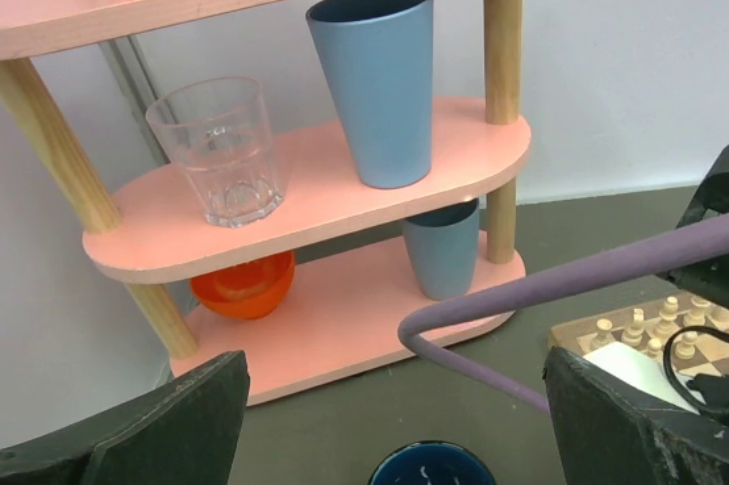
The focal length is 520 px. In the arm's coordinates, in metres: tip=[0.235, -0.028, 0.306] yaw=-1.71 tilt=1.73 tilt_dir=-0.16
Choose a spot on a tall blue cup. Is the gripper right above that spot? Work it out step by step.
Tall blue cup: pixel (378, 86)
Where the gripper would land: below the image
Offset right in the image ≈ -0.013 m
Offset up in the image ≈ 0.255 m
Image right, in the arm's axes = (cos(yaw), sin(yaw)) = (cos(-1.71), sin(-1.71)) = (-0.139, -0.990)
Image up, in the arm's axes = (-sin(yaw), cos(yaw)) = (0.990, -0.139)
Move = offset right × image right + offset up × image up = -0.013 × (-0.139, -0.990) + 0.255 × (0.990, -0.139) = (0.254, -0.023) m
Target = tip + move = (0.235, -0.028) + (0.254, -0.023) = (0.489, -0.051) m
Length of the move = √(0.254² + (-0.023)²) = 0.255 m
Lined up (within 0.02 m)? 0.255 ≥ 0.02, so no
